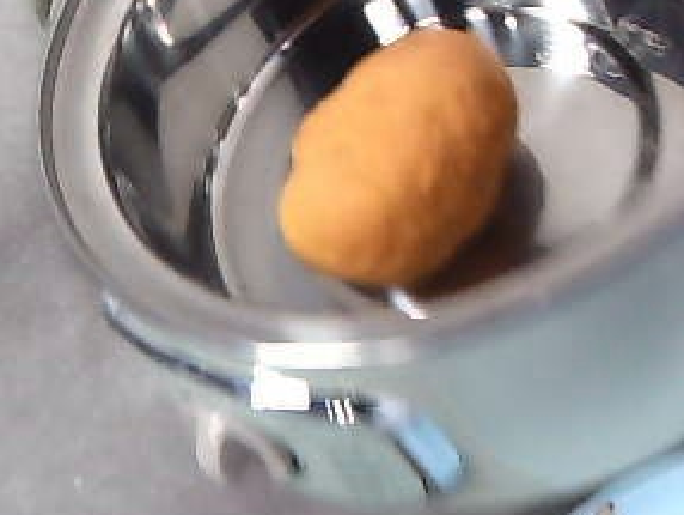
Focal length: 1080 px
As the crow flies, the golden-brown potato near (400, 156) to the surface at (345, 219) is 2.5 cm.
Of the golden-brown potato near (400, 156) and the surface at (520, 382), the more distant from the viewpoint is the golden-brown potato near (400, 156).
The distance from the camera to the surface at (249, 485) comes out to 41.2 cm.
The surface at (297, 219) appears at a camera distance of 34.5 cm.
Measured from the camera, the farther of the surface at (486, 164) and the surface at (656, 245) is the surface at (486, 164).
